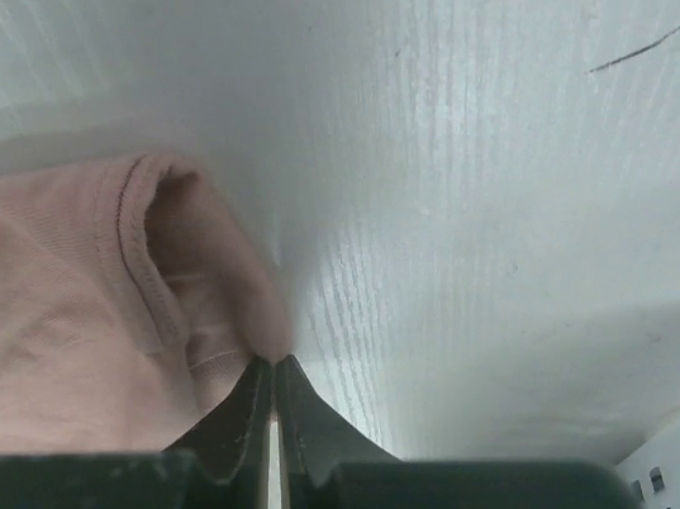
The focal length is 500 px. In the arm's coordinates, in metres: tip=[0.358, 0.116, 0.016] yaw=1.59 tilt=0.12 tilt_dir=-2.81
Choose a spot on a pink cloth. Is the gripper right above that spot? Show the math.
Pink cloth: pixel (77, 307)
Going straight down, the gripper lands at: (272, 360)
Gap right in the image ≈ -0.048 m
Gap up in the image ≈ 0.030 m
Image right, in the arm's axes = (cos(yaw), sin(yaw)) = (cos(1.59), sin(1.59)) = (-0.019, 1.000)
Image up, in the arm's axes = (-sin(yaw), cos(yaw)) = (-1.000, -0.019)
Move = gap right × image right + gap up × image up = -0.048 × (-0.019, 1.000) + 0.030 × (-1.000, -0.019) = (-0.029, -0.049) m
Goal = tip + move = (0.358, 0.116) + (-0.029, -0.049) = (0.329, 0.067) m
Length of the move = √((-0.029)² + (-0.049)²) = 0.057 m
Lined up (within 0.02 m)? 0.057 ≥ 0.02, so no
